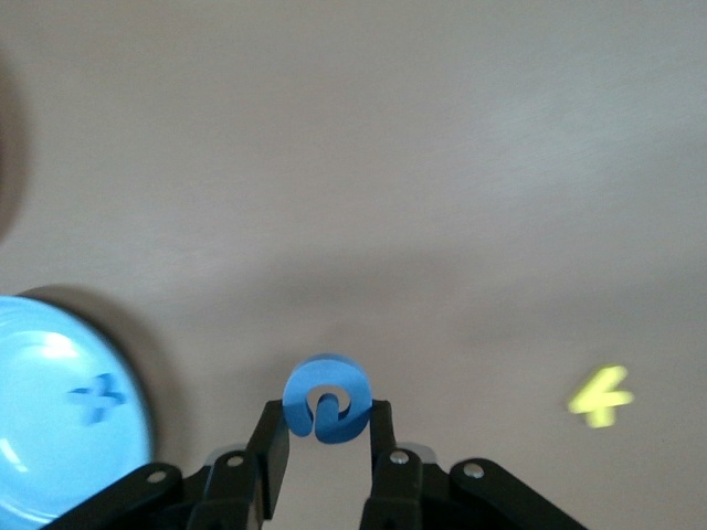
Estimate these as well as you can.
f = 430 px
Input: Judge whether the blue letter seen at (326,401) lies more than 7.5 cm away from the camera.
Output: Yes
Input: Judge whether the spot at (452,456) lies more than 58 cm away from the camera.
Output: No
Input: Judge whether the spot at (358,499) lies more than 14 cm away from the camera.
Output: Yes
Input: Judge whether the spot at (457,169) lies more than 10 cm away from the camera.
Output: Yes
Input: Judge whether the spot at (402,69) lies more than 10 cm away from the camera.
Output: Yes
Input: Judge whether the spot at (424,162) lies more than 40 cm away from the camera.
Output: No
